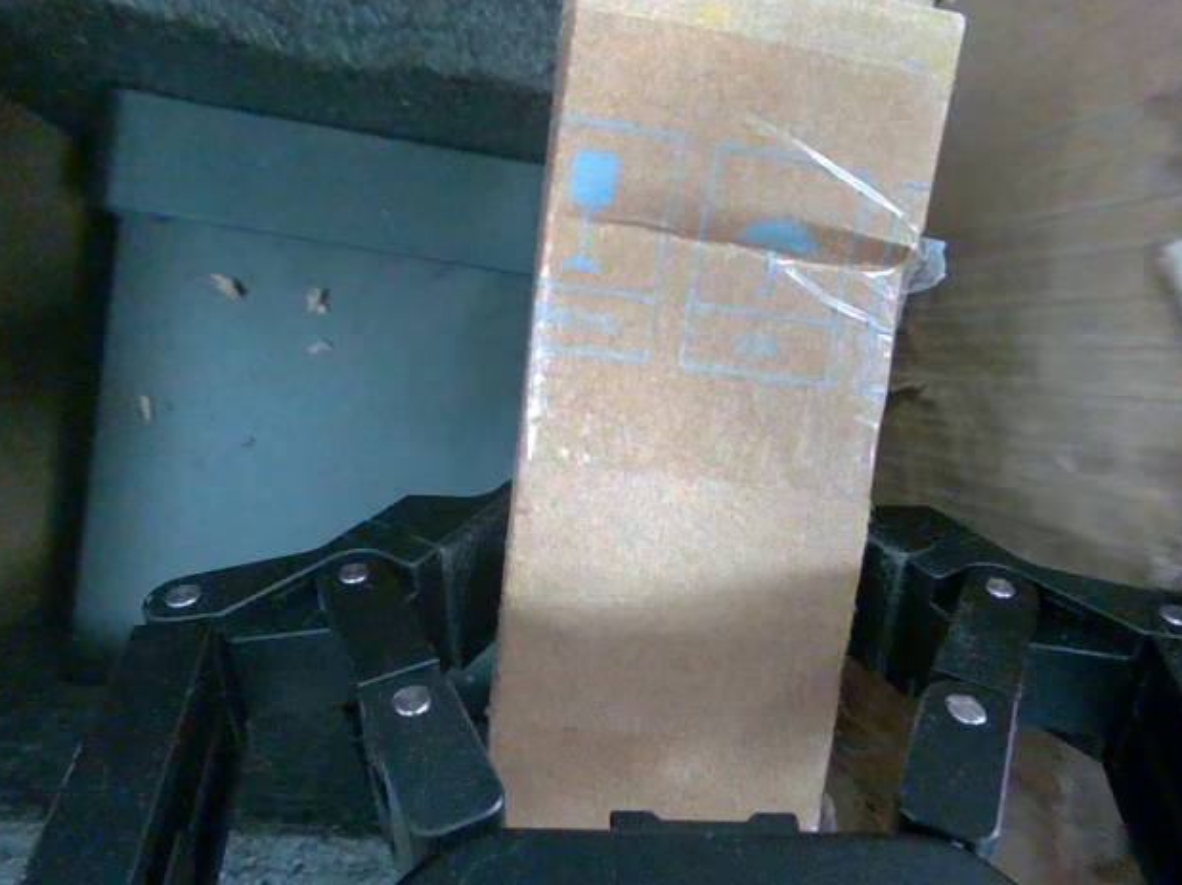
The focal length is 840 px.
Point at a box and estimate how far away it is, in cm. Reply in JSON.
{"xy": [758, 83], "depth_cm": 11.4}
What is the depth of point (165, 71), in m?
0.27
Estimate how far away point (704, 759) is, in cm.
12.5
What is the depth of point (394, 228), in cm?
31.7
